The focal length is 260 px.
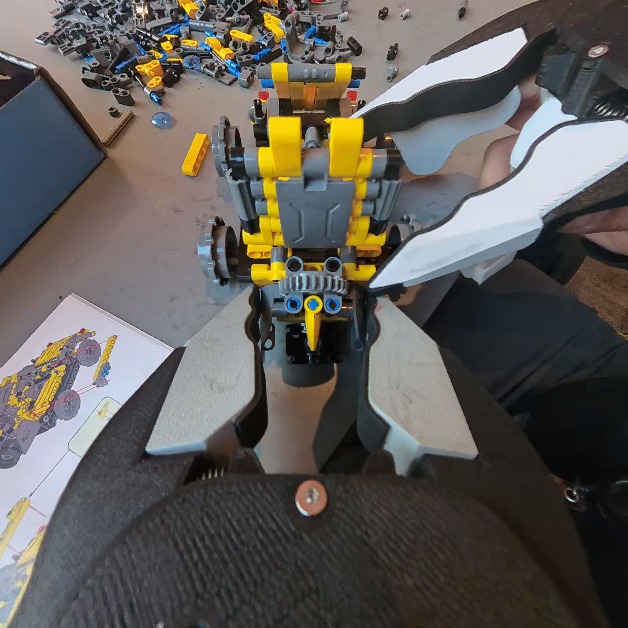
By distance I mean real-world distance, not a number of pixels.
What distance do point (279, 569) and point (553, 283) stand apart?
358 millimetres

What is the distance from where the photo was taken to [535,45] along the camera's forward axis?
0.387 feet

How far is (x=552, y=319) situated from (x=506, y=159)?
19.6 centimetres

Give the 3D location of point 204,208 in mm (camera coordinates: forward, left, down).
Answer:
(192, 80, -77)

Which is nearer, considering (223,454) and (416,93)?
(223,454)

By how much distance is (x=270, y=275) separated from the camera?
12.2 centimetres

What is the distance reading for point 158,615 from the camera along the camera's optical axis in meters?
0.038

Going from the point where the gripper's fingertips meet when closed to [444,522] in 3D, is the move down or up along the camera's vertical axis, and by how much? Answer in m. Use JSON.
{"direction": "down", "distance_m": 0.052}

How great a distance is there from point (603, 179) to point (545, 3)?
0.104 meters

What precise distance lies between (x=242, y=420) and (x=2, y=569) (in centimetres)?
15.9

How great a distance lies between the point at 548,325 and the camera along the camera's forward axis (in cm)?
25.5

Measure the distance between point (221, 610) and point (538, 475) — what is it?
65 millimetres

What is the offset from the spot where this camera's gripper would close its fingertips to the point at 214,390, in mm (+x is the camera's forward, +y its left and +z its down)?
(-77, 28, 37)

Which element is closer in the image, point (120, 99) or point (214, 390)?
point (214, 390)

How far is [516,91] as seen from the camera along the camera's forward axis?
13.0cm

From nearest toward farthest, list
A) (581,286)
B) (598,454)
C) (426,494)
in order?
(426,494) < (598,454) < (581,286)

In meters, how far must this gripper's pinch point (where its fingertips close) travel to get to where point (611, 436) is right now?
0.200

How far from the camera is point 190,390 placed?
75mm

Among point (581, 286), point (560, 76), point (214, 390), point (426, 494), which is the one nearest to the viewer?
point (426, 494)

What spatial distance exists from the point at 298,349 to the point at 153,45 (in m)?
0.321

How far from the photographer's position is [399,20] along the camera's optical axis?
0.273 m

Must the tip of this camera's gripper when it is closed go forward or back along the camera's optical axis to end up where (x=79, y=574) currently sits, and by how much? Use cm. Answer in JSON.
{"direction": "back", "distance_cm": 10.9}

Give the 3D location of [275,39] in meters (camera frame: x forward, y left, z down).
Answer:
(0.253, 0.037, -0.264)

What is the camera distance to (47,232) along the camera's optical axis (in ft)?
0.598

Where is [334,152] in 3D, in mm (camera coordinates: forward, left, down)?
(86, -7, -52)

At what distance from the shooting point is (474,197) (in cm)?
10.1
